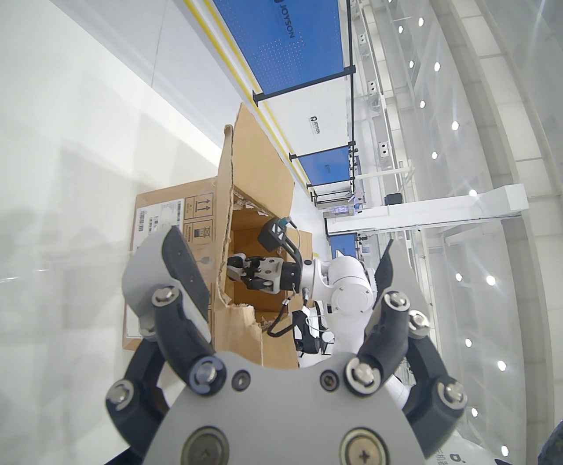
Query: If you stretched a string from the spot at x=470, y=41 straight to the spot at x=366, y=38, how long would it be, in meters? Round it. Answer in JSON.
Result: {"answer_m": 2.5}
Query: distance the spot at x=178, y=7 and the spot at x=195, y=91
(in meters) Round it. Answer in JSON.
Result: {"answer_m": 0.6}
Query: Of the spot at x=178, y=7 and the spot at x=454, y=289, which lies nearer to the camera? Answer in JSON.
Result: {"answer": "spot at x=178, y=7"}
